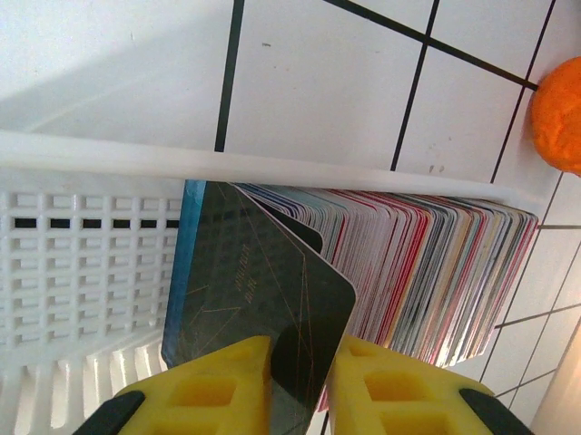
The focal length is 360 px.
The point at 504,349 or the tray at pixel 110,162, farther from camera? point at 504,349
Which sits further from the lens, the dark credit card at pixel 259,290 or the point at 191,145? point at 191,145
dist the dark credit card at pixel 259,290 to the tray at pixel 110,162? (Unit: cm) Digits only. 4.8
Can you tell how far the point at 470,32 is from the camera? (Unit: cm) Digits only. 19.2
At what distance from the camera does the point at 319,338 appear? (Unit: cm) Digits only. 7.6
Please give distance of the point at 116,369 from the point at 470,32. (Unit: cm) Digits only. 23.9
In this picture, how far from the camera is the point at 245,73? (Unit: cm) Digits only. 13.9
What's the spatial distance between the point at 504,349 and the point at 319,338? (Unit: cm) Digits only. 37.0
